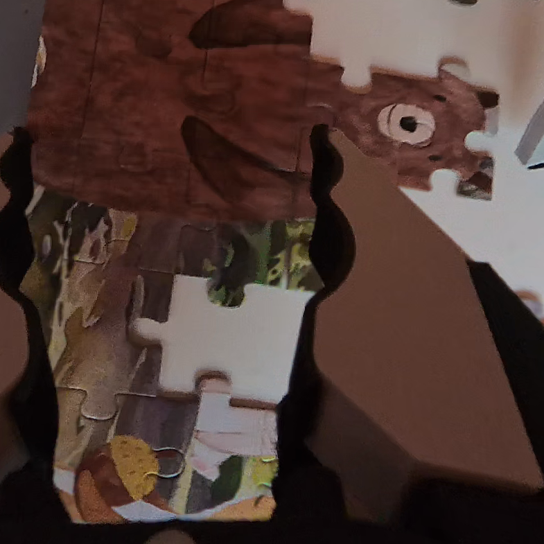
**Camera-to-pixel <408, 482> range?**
7.0cm

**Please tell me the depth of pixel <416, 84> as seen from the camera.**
17.3cm

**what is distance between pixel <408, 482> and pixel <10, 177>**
8.8cm

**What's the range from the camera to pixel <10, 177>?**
10.6cm

